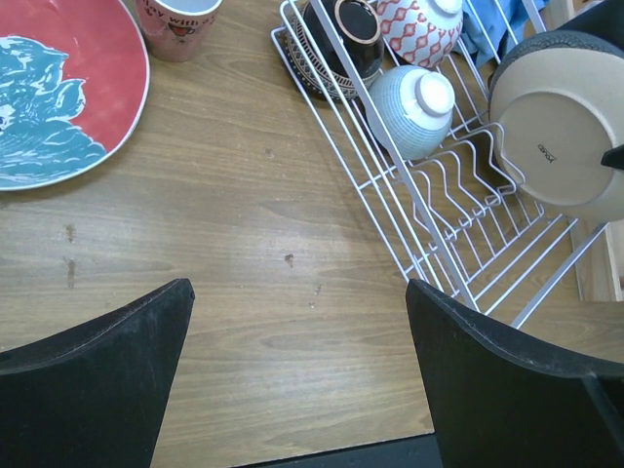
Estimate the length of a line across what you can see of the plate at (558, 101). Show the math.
True size ~ 17.3 cm
Opposite edges: (557, 48), (557, 209)
Apparent size = 209 - 48 = 161 px
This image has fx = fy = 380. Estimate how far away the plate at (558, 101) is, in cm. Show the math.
Distance = focal length * true size / apparent size = 380 * 17.3 / 161 = 40.8 cm
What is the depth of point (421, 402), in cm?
44.4
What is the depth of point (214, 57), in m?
0.39
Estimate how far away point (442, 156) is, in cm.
51.2
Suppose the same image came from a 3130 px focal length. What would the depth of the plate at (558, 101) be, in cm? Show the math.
Distance = focal length * true size / apparent size = 3130 * 17.3 / 161 = 336.3 cm
